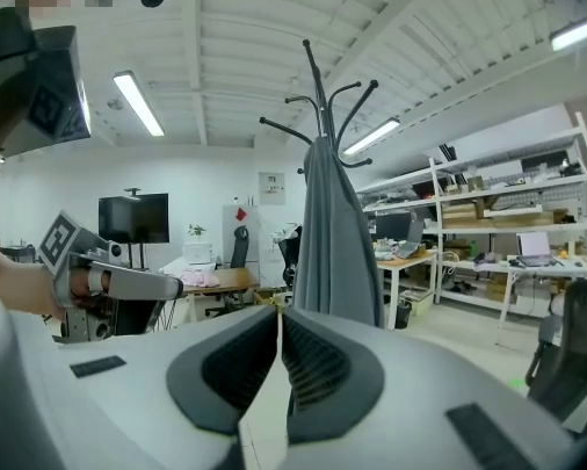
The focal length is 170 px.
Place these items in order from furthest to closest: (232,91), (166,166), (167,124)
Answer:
(166,166), (167,124), (232,91)

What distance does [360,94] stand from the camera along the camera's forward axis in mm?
1900

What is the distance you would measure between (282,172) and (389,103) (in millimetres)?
2104

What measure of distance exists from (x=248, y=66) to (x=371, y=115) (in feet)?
6.693

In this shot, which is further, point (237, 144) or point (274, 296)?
point (237, 144)

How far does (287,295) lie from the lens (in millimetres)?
2698

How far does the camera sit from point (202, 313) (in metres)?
2.108

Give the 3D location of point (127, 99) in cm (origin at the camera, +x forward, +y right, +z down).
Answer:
(96.0, -160.7, -130.1)

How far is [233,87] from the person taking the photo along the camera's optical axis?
1643 mm

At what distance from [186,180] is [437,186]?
12.706ft

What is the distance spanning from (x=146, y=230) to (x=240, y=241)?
1370mm

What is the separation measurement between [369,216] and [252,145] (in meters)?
2.889

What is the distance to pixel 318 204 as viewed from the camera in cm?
35.6

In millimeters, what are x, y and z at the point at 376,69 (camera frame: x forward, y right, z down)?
(1418, 1008, -1844)

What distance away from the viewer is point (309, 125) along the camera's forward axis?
8.327 ft

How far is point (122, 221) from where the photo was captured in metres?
1.849

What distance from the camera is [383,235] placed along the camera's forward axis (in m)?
2.538

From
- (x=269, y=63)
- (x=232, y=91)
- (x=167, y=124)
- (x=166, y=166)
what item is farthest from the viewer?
(x=166, y=166)

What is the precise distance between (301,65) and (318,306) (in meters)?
2.229

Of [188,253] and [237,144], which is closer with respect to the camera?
[188,253]

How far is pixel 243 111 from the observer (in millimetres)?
2173

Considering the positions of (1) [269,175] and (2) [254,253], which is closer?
(2) [254,253]

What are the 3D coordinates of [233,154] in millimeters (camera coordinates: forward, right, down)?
(2937, -1101, -1488)
